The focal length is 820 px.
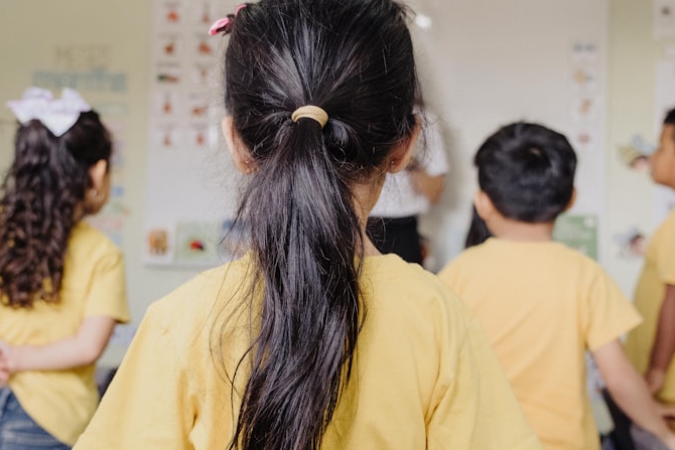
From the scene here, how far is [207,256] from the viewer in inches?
138

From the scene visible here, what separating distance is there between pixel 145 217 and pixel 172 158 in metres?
0.29

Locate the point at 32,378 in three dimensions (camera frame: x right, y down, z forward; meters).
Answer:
(-0.63, 0.32, 1.68)

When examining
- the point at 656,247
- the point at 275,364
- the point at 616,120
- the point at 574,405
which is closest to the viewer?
the point at 275,364

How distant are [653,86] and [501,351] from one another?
6.73ft

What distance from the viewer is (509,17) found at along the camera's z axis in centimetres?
329

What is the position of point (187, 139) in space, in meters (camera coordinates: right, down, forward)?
(-0.65, -0.37, 3.55)

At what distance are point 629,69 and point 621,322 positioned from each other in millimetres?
2003

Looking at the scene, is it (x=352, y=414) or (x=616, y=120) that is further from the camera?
(x=616, y=120)

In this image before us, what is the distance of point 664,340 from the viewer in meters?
2.07

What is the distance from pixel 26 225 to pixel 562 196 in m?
1.09

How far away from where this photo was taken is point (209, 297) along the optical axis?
0.87 m

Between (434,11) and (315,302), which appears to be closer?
(315,302)

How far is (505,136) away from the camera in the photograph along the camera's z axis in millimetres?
1652

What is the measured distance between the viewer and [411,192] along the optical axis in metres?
2.77

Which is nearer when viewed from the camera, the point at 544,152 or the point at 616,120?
the point at 544,152

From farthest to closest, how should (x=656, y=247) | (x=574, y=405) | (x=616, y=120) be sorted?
(x=616, y=120) → (x=656, y=247) → (x=574, y=405)

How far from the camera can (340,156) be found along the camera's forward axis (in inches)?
33.9

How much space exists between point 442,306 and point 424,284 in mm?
32

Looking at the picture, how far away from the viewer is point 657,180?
7.82 ft

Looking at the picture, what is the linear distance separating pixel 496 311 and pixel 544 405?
0.62ft

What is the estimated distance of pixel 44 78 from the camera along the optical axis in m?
3.68

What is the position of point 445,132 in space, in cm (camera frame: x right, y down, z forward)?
(43, -37, 326)
